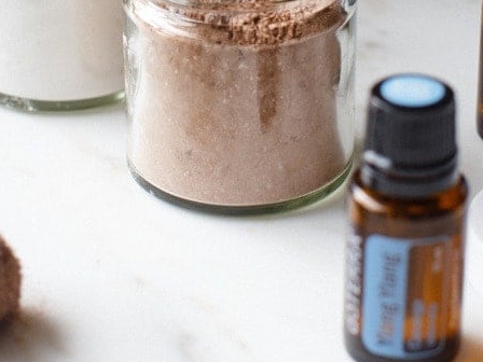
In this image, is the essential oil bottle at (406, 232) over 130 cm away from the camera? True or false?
False
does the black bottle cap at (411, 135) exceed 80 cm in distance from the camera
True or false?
False
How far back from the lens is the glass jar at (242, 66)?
60.8 cm
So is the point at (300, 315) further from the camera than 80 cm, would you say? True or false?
False
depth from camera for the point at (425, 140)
54.1 cm
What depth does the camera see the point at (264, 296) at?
59.5 cm
